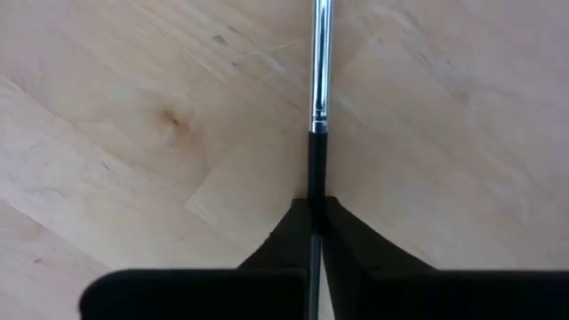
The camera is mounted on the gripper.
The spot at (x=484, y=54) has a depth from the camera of 9.2 centimeters.
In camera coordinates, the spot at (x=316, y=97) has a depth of 9.8 centimeters.
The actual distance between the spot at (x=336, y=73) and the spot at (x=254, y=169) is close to 4.3 centimeters.
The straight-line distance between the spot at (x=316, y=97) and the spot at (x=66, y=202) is 9.9 centimeters.
